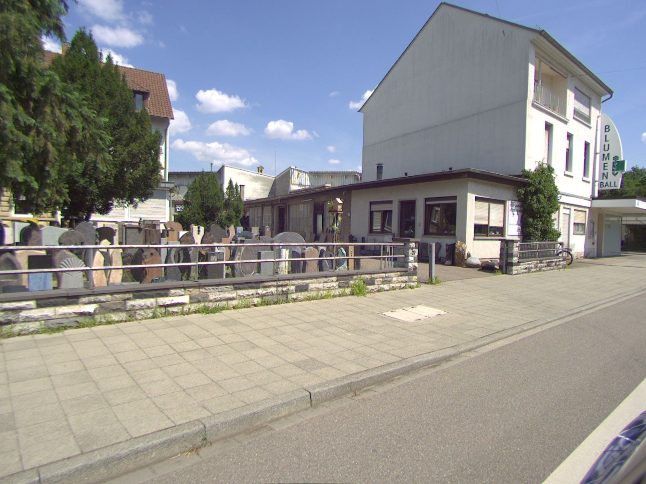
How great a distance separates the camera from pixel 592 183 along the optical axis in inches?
968

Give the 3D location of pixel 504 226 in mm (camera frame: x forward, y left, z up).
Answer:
(17375, -7734, 641)

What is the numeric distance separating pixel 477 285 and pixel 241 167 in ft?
118

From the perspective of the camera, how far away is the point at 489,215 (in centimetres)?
1649

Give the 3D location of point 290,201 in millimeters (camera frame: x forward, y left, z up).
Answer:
(27884, 2295, 2715)

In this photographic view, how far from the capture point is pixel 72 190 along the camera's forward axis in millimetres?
14513

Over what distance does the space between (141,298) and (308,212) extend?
66.7 ft

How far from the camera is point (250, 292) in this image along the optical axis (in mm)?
6672

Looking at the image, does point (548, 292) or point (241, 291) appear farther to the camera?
point (548, 292)

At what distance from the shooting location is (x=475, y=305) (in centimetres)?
811

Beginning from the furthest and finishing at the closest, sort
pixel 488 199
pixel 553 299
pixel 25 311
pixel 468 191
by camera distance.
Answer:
1. pixel 488 199
2. pixel 468 191
3. pixel 553 299
4. pixel 25 311

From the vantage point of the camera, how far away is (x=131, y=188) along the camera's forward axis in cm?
1654

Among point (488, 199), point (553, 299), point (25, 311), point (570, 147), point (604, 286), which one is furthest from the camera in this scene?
point (570, 147)

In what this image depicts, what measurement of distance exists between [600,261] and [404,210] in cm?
1008

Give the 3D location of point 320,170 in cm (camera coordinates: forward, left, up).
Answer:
(4221, 32, 722)

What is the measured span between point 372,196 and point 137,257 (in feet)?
46.1

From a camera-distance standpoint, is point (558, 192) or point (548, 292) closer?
point (548, 292)

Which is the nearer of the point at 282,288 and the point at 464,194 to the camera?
the point at 282,288

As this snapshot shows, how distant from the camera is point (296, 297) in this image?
7327 millimetres

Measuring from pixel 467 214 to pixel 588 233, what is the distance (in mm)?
13789

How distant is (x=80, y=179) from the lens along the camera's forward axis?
45.6 feet

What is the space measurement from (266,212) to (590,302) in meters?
25.0

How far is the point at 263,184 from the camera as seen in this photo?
1748 inches
